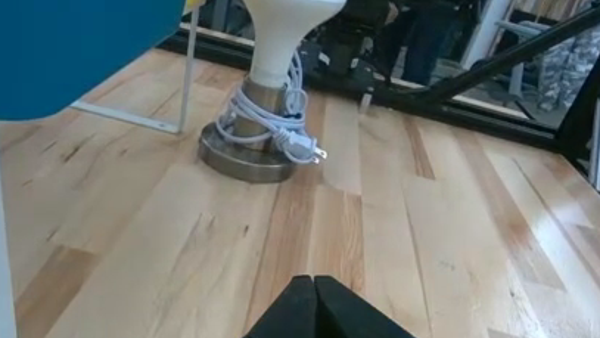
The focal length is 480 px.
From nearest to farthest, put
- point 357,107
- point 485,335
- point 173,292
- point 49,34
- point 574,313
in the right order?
point 49,34 < point 173,292 < point 485,335 < point 574,313 < point 357,107

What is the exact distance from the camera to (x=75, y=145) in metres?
0.415

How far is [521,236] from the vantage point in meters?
0.471

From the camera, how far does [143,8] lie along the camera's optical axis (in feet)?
0.710

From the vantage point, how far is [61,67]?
0.153 metres

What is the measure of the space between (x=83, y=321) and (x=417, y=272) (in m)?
0.246

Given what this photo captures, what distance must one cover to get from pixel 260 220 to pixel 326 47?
407 mm

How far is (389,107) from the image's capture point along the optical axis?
0.738 meters

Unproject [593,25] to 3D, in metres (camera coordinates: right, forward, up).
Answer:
(0.384, 0.664, 0.186)

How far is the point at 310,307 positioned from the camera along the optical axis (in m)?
0.085

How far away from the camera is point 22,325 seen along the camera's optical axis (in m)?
0.238

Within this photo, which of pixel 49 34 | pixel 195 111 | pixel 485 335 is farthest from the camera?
pixel 195 111

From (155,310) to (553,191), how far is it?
518 millimetres

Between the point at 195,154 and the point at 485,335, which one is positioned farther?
the point at 195,154

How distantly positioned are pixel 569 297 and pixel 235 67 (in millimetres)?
532

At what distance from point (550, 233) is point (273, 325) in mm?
492

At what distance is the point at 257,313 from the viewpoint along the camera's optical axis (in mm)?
292

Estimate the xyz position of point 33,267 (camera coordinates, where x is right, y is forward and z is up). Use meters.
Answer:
(-0.162, 0.276, -0.060)

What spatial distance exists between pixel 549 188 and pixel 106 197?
1.704 ft

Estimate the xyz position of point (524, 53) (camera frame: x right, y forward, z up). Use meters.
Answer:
(0.309, 0.693, 0.158)

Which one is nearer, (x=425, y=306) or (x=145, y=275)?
(x=145, y=275)

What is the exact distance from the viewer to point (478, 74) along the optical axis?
0.713 m

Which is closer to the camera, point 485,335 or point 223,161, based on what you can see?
point 485,335
